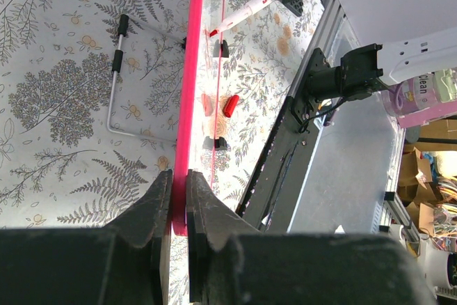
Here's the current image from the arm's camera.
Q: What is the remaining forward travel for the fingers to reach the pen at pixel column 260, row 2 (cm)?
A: 13.7 centimeters
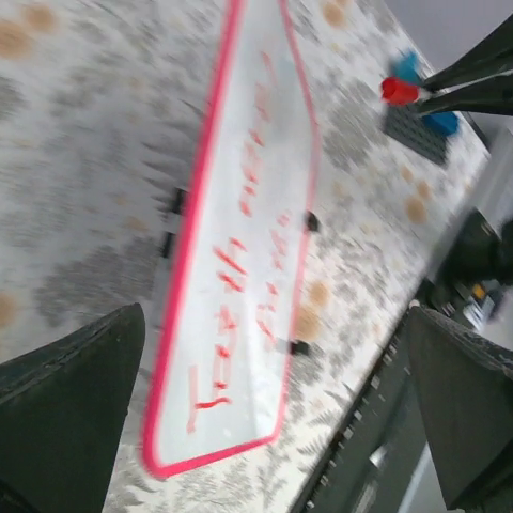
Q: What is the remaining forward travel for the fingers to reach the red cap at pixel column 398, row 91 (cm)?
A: 20.1 centimeters
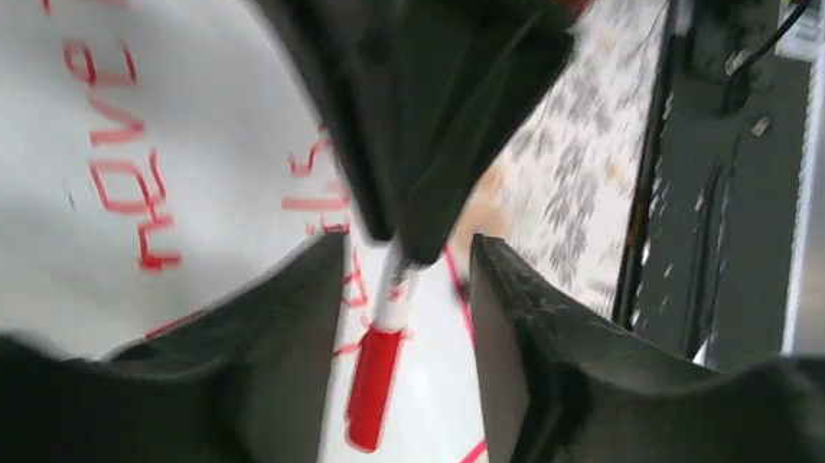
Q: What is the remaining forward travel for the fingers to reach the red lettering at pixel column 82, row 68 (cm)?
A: 11.0 centimeters
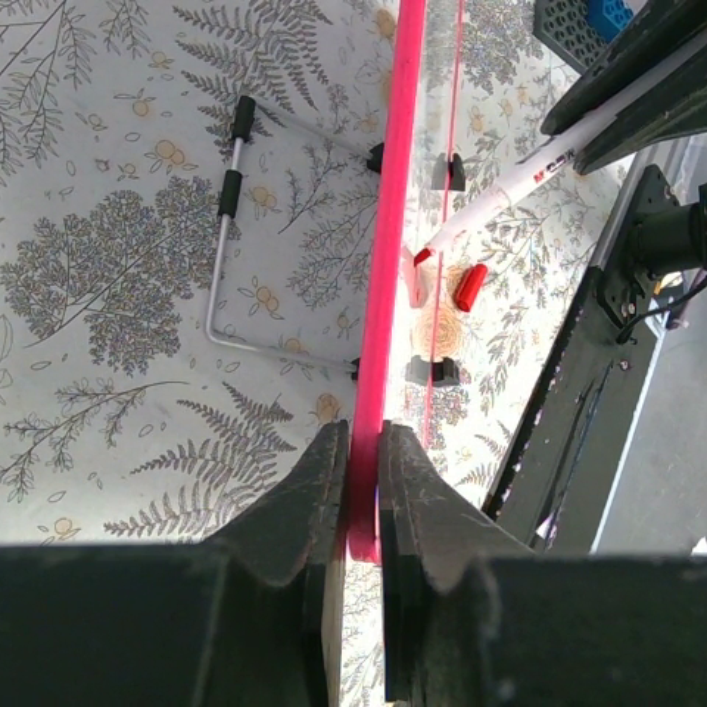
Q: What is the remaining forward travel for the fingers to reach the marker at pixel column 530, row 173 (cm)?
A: 8.6 centimeters
